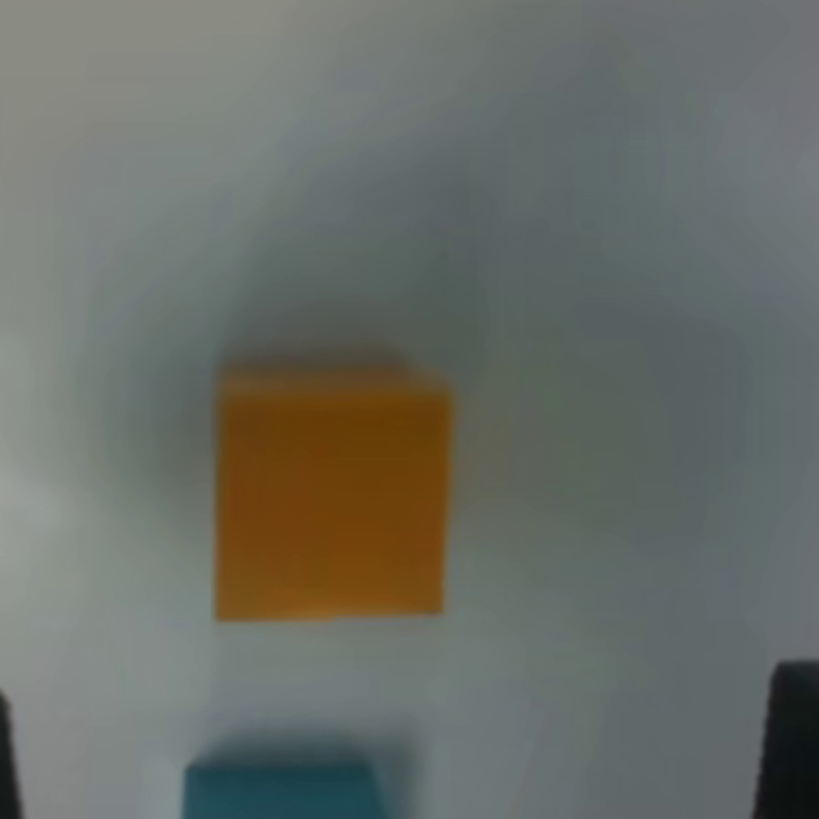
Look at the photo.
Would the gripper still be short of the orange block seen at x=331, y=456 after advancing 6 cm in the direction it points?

yes

